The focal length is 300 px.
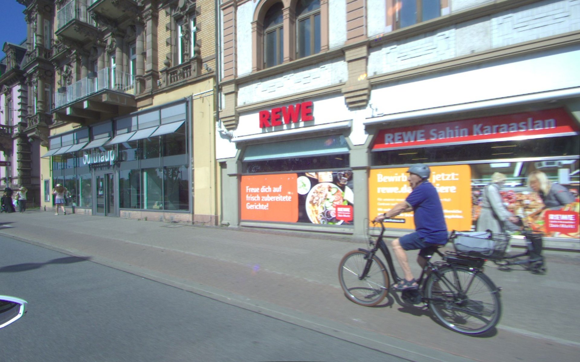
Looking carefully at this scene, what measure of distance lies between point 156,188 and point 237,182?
5605 mm

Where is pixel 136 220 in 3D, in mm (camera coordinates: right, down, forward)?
(-6880, 1436, 13254)

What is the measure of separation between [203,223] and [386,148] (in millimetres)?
7210

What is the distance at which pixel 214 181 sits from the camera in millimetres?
11133

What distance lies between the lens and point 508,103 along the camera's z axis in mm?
6049

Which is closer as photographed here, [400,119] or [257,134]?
[400,119]

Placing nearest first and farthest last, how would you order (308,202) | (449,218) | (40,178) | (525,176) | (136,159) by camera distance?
(449,218) → (525,176) → (308,202) → (136,159) → (40,178)

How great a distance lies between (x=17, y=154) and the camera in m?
23.9

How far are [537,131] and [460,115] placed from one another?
4.81 ft

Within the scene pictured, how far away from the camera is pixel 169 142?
48.0 ft

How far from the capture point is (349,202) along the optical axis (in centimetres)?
833

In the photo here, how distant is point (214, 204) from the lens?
36.4 feet

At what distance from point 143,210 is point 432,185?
13222mm

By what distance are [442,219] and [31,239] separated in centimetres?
1122

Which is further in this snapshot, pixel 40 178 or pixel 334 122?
pixel 40 178

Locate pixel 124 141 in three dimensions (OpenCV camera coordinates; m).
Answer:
(-7.33, -1.92, 13.11)

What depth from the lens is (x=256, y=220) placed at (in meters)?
10.3

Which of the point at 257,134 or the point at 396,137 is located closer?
the point at 396,137

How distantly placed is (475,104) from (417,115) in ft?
3.85

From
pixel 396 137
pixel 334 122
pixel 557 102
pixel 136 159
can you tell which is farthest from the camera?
pixel 136 159

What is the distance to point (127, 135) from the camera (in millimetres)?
13793

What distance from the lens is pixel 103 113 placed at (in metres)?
15.9

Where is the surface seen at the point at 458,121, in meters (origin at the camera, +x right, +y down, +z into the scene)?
(3.94, -1.46, 6.94)
